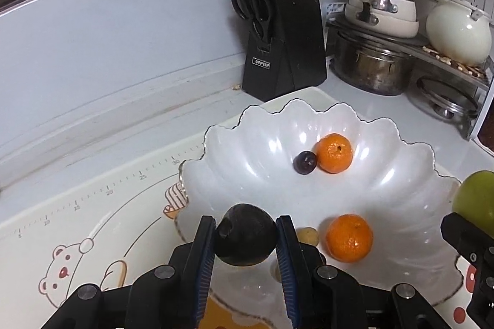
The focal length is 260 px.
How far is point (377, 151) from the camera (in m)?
0.304
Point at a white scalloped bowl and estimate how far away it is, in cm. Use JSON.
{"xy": [391, 185], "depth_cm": 28.4}
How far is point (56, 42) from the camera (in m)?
0.273
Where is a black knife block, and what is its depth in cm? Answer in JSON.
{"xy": [294, 60], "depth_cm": 42.9}
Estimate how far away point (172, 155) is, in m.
0.354
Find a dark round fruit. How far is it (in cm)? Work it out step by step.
Position in the image: (247, 231)
Edge pixels: (241, 266), (251, 205)
Size in the image = √((251 − 241)² + (266 − 205)²) = 62 px
Real size ≈ 2.8 cm
Depth = focal length × real size ÷ size in the image = 260 × 2.8 ÷ 62 = 11.7 cm
